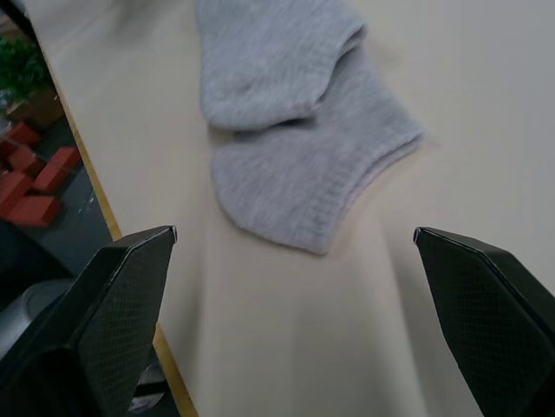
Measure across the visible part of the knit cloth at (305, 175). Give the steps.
Real size ≈ 8.5 cm
Edge pixels: (239, 225), (399, 105)
Apparent size = √((399 - 239)² + (225 - 105)²) = 200 px
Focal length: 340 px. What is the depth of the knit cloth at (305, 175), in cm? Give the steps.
Depth = focal length · real size / apparent size = 340 · 8.5 / 200 = 14.4 cm
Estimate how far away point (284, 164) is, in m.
0.153
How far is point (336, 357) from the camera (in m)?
0.107
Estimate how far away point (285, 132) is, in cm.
16.3
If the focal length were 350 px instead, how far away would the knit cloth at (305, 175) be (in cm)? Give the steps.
Depth = focal length · real size / apparent size = 350 · 8.5 / 200 = 14.9 cm
